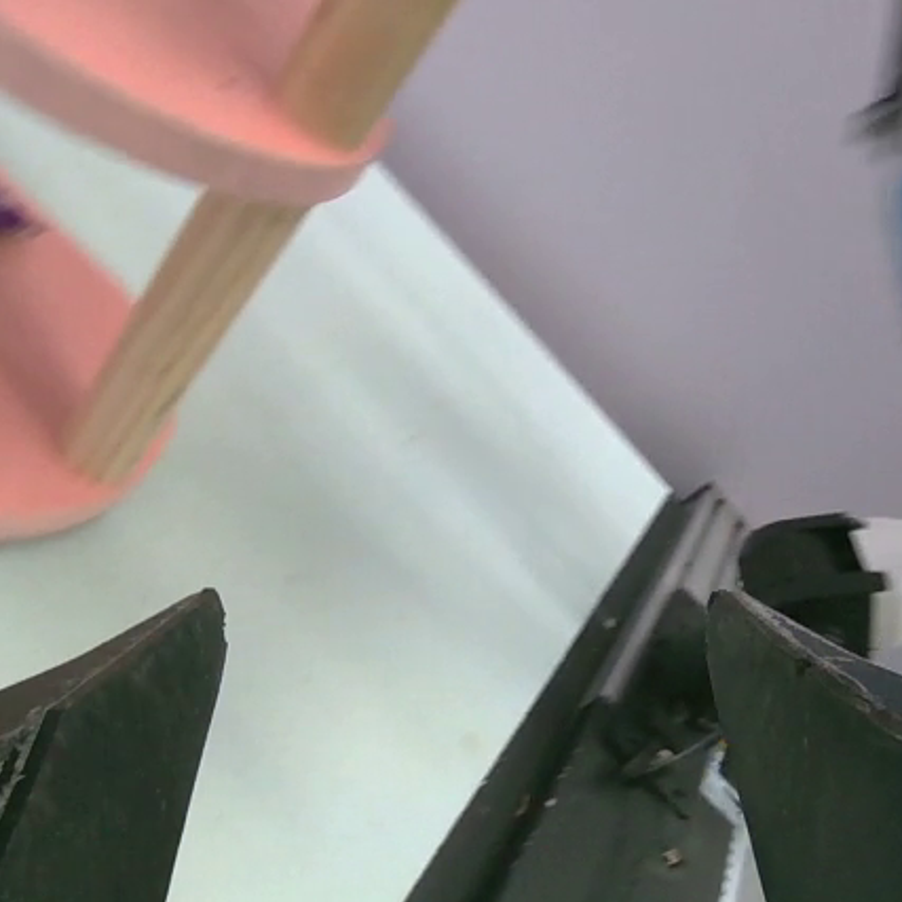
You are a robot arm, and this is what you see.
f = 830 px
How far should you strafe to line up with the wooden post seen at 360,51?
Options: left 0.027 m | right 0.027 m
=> left 0.027 m
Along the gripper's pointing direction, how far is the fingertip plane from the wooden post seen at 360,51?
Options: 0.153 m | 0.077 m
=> 0.153 m
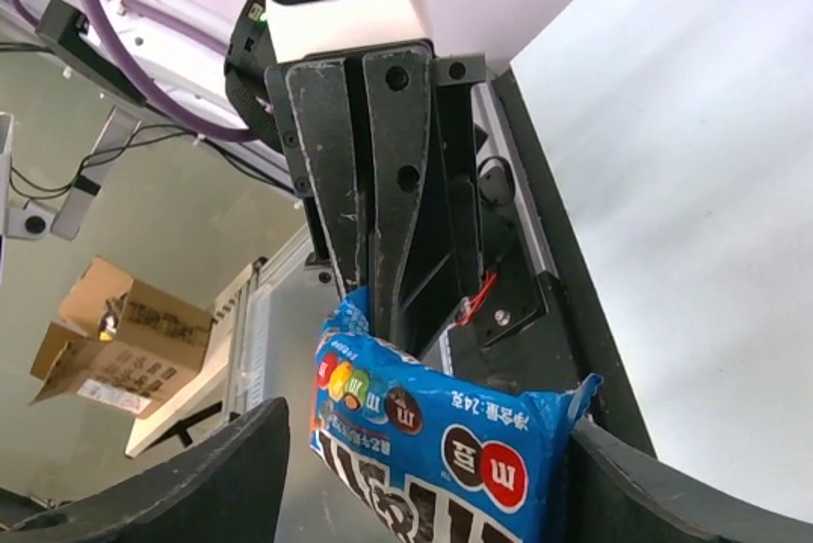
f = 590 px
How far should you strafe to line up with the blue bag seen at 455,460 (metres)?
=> Right 0.009 m
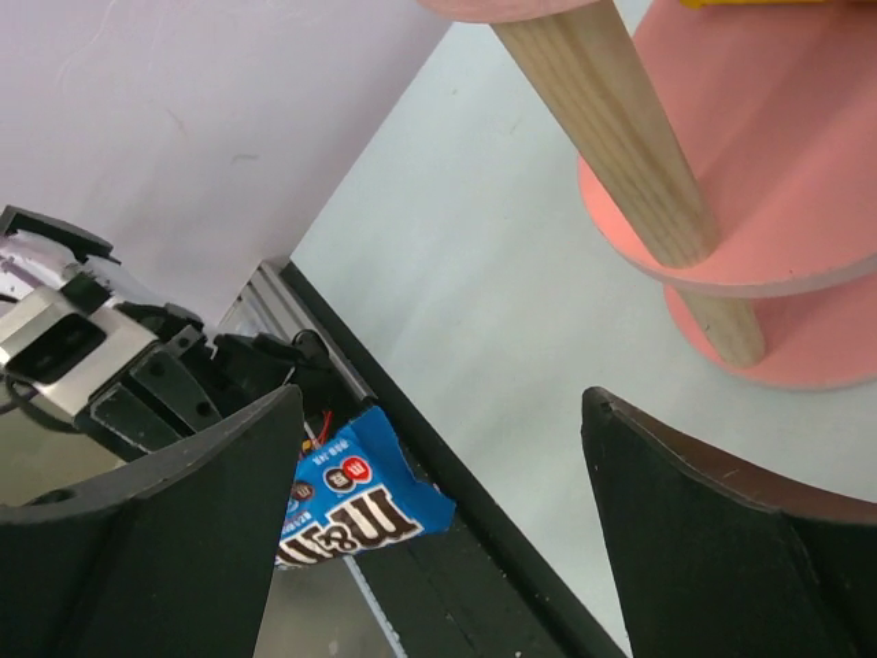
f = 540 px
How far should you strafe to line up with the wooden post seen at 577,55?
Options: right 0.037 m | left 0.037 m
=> right 0.037 m
